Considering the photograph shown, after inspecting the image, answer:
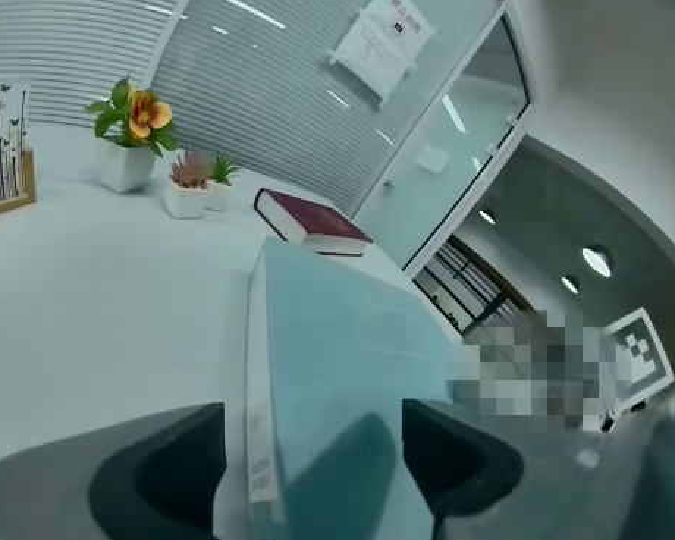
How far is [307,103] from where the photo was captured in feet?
2.460

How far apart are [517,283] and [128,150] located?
6.543 m

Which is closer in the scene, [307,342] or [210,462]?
[210,462]

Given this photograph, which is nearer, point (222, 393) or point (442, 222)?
point (222, 393)

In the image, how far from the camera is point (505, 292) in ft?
5.140

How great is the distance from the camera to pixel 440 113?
1755mm

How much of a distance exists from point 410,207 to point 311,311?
203.3 cm

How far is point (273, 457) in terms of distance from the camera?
6.6 centimetres

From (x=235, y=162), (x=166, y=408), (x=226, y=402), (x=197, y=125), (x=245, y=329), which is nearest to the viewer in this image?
(x=166, y=408)

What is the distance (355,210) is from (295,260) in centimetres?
109.1

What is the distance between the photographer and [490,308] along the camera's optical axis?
5.349 ft

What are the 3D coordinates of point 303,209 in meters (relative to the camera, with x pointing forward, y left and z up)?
(0.406, 0.063, 0.115)

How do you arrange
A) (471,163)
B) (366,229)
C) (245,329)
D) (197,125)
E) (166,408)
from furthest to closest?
(366,229) → (471,163) → (197,125) → (245,329) → (166,408)

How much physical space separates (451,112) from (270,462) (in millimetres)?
2433

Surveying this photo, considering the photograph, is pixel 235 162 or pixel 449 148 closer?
pixel 235 162

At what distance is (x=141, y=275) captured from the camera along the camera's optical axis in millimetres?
149

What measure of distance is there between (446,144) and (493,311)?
1.461 meters

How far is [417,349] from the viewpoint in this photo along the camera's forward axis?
0.192 m

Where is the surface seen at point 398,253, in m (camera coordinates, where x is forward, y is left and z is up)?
(2.017, -0.558, 0.159)

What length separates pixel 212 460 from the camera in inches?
2.07

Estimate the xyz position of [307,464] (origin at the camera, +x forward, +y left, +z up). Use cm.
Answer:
(6.9, 1.1, -7.8)

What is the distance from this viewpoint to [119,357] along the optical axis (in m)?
0.093

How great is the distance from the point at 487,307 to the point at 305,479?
2034mm
